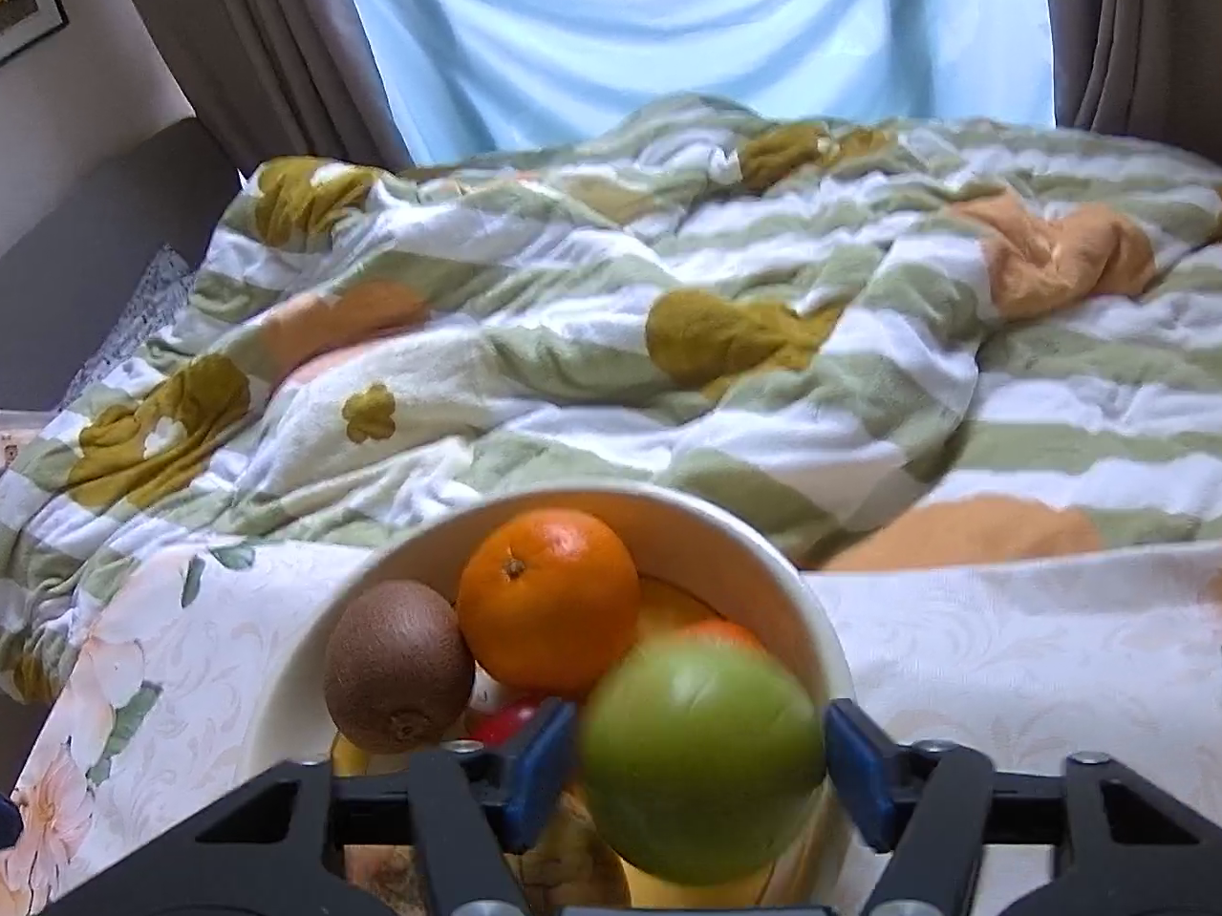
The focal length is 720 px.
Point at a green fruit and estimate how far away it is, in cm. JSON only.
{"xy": [702, 743], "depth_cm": 11.0}
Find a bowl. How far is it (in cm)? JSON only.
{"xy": [681, 541], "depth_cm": 22.3}
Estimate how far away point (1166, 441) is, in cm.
44.2
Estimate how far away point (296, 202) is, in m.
0.838
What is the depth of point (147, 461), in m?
0.744
